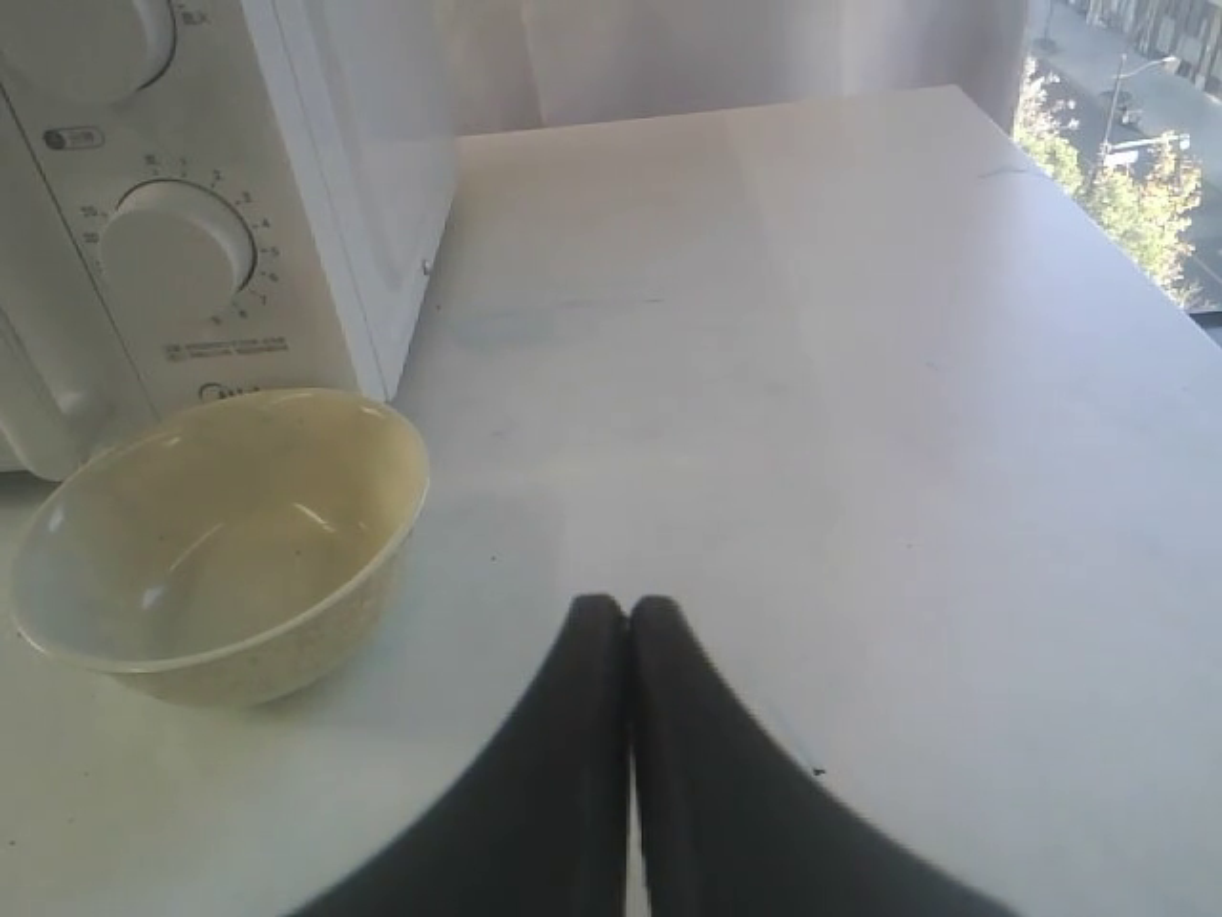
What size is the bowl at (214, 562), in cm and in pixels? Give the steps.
Real size ≈ 12.0 cm
Edges: (59, 488), (394, 587)
Size in the image = sqrt((394 - 59)^2 + (587 - 488)^2) = 349 px
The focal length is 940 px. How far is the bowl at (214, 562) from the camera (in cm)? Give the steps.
Depth = focal length * real size / size in the image = 940 * 12.0 / 349 = 32.3 cm
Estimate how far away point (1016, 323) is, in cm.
46.3
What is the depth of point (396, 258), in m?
0.451
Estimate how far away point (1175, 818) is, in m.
0.259
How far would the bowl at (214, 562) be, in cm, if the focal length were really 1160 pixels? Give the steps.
Depth = focal length * real size / size in the image = 1160 * 12.0 / 349 = 39.9 cm
